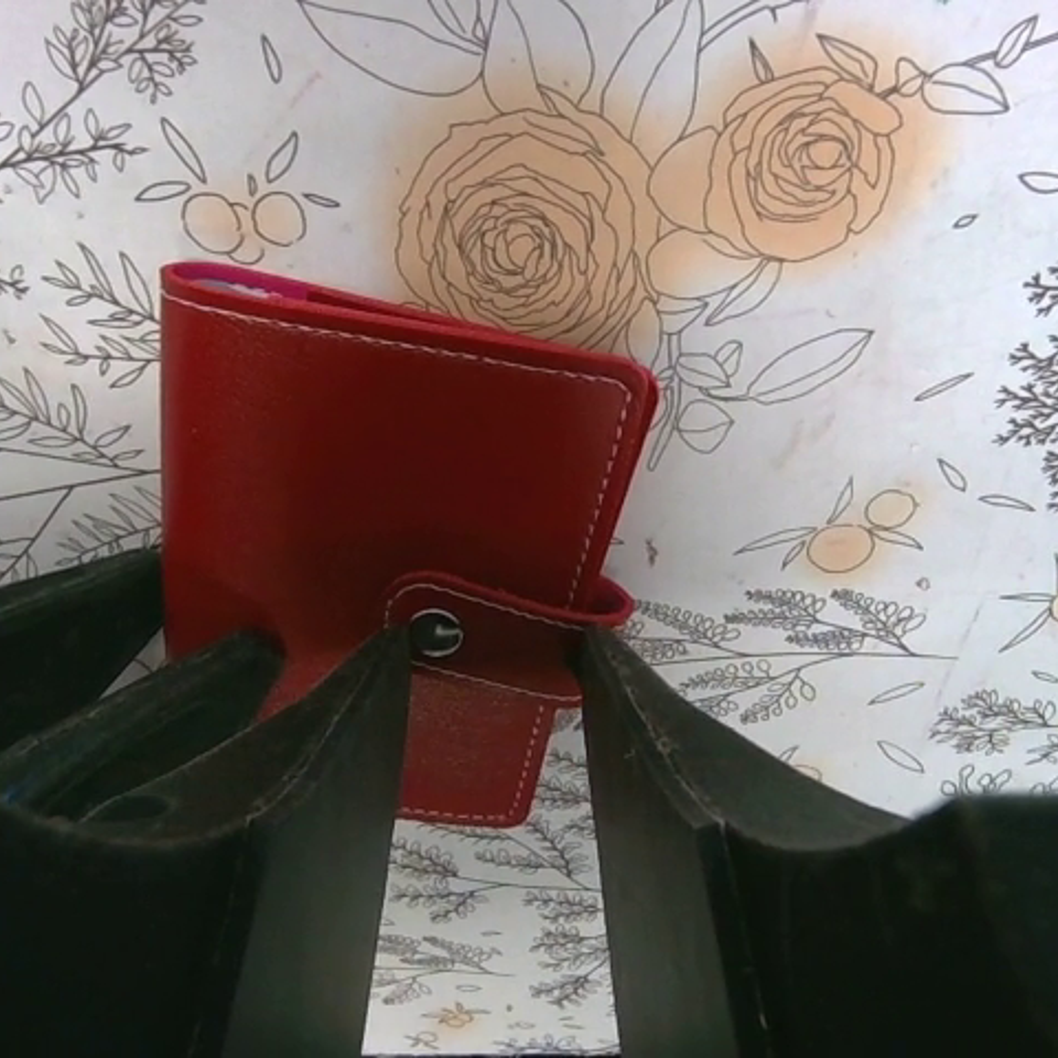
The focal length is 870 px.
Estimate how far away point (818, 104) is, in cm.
11.8
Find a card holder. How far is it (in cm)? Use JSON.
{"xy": [380, 463], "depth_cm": 13.3}
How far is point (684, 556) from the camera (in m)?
0.16
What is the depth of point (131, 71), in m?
0.12
